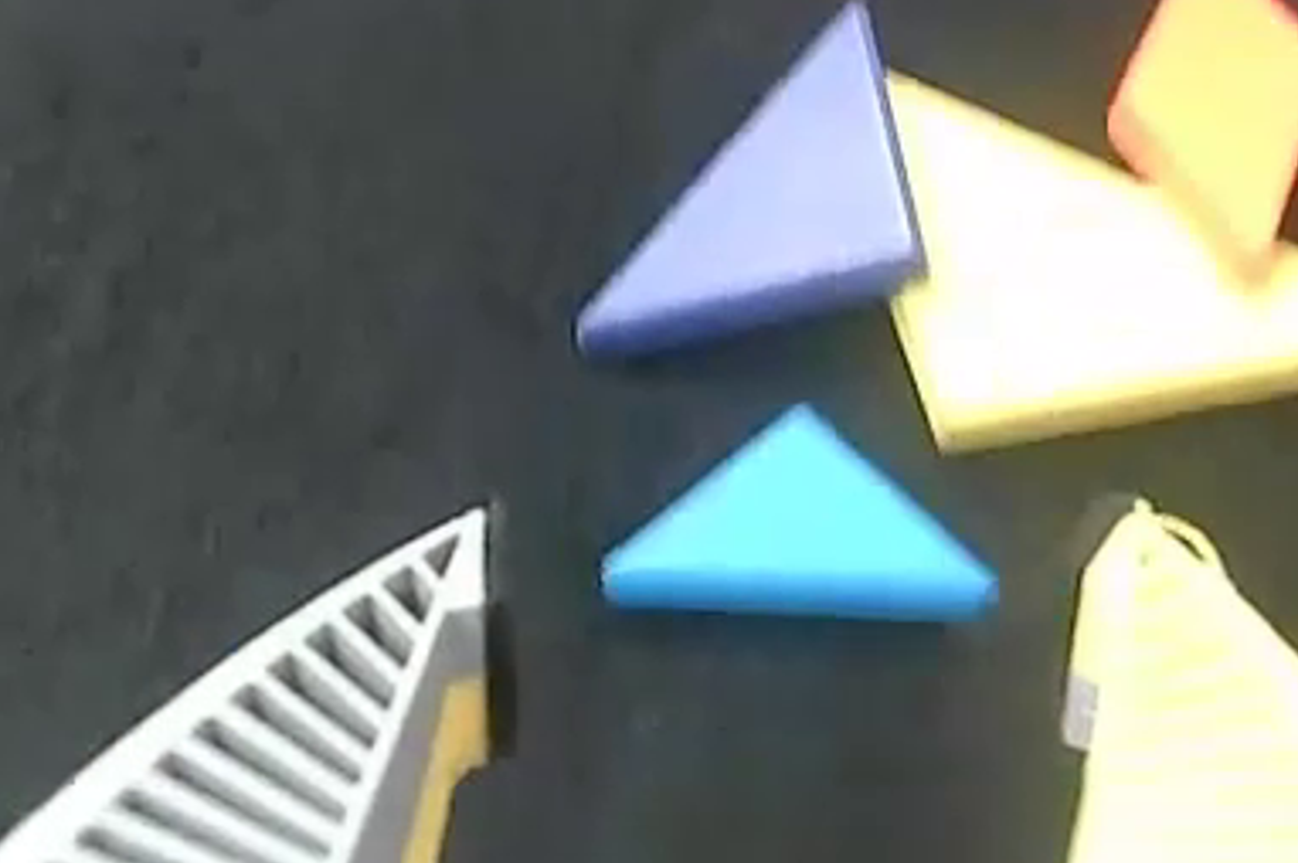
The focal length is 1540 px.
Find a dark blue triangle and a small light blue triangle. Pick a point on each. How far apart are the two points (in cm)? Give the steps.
Dark blue triangle: pixel (776, 202), depth ~ 21.4 cm
Small light blue triangle: pixel (790, 558), depth ~ 18.9 cm
Difference across the image ~ 4.5 cm
Depth difference = 21.4 - 18.9 = 2.5 cm
Straight-line distance = sqrt(difference across the image**2 + depth difference**2) = sqrt(4.5**2 + 2.5**2) = 5.1 cm
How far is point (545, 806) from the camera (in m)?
0.183
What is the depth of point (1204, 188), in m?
0.208
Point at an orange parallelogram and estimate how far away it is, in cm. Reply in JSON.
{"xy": [1224, 90], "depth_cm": 22.1}
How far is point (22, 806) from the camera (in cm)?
18.8
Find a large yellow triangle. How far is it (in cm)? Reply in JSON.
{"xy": [1095, 317], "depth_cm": 20.5}
